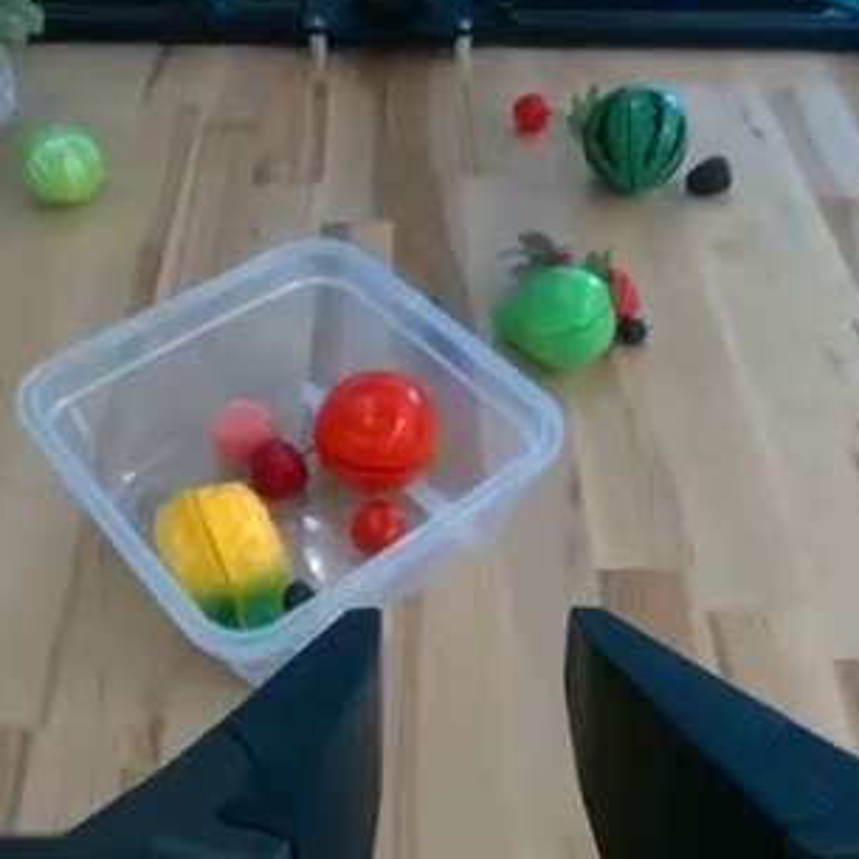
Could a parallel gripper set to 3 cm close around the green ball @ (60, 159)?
no
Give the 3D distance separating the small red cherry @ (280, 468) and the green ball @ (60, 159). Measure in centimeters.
about 27.2 cm
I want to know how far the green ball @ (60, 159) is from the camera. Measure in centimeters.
about 53.5 cm
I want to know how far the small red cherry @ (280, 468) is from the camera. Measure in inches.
about 15.8 in
